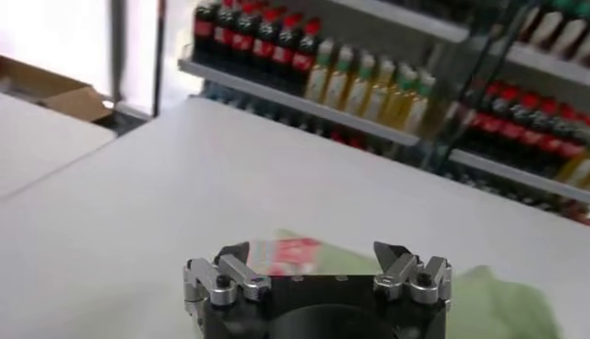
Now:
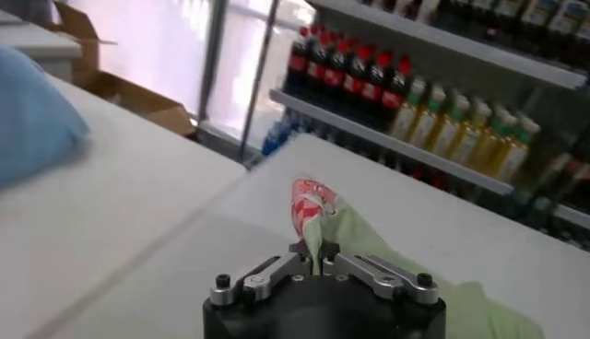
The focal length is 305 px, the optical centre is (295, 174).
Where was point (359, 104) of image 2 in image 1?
[271, 69]
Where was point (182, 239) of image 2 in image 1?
[22, 211]
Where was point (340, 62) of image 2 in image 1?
[246, 25]
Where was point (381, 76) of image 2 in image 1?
[289, 39]
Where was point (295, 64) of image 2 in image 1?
[200, 30]
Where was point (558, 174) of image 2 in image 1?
[451, 122]
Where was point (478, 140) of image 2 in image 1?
[386, 97]
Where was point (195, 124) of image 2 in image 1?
[111, 106]
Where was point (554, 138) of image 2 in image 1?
[449, 89]
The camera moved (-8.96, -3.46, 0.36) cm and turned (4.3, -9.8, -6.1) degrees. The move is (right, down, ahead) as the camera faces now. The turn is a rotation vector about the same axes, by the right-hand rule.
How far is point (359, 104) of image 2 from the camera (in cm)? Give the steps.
In image 1: (271, 69)
Lens distortion: small
Without the rotation = (271, 69) rotated by (-4.3, 9.8, 6.1) degrees = (333, 94)
Parallax in x = 333 − 359 = -26 px
Pixels from centre = 333 − 295 = 38 px
Depth = (focal length × move right − pixels from centre × move ahead) ÷ parallax = (305 × (-8.96) − 38 × 0.36) ÷ (-26) = (-2732.8 − 13.68) ÷ (-26) = -2746.48 ÷ (-26) = 105.6 cm
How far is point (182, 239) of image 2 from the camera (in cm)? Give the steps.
In image 1: (22, 211)
Lens distortion: small
Without the rotation = (22, 211) rotated by (-4.3, 9.8, 6.1) degrees = (99, 205)
Parallax in x = 99 − 182 = -83 px
Pixels from centre = 99 − 295 = -196 px
Depth = (focal length × move right − pixels from centre × move ahead) ÷ parallax = (305 × (-8.96) − (-196) × 0.36) ÷ (-83) = (-2732.8 − (-70.56)) ÷ (-83) = -2662.24 ÷ (-83) = 32.1 cm
